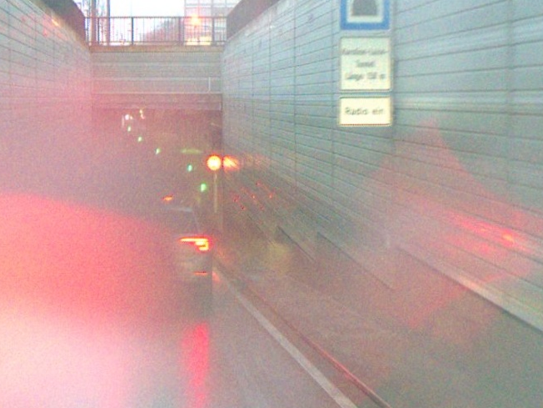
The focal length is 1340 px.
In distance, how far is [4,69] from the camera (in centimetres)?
1856

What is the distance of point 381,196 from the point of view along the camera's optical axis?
16.8 meters

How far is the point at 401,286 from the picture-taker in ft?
49.7

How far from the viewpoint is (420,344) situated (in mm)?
15075

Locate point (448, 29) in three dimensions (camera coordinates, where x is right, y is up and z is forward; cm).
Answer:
(167, 157, 1285)

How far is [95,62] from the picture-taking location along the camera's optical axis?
163 ft

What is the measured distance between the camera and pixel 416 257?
15131mm

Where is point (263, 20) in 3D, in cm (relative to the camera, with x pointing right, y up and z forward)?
(-10, 195, 1509)

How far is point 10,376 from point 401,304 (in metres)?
5.20

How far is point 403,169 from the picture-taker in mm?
15178

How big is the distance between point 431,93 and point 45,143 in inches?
508

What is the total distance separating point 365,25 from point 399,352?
379 cm

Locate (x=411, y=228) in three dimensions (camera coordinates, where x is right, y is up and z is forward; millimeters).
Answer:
(1554, -253, 15124)

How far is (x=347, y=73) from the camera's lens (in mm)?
15136

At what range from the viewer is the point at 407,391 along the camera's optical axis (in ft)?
49.3

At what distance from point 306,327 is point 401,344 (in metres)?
1.06
